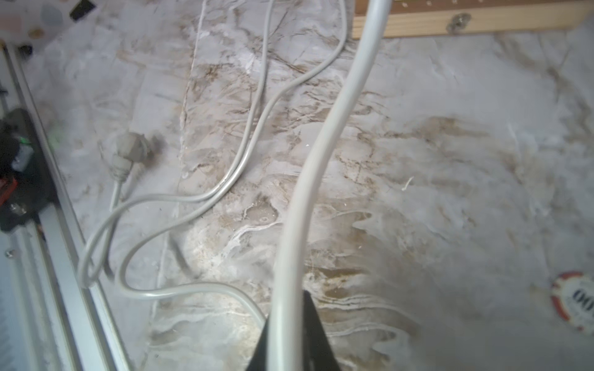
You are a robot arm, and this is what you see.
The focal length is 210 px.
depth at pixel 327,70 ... 0.267 m.
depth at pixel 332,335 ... 0.179 m.
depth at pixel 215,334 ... 0.194 m.
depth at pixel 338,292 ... 0.188 m.
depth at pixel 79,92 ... 0.335 m.
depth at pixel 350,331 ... 0.177 m.
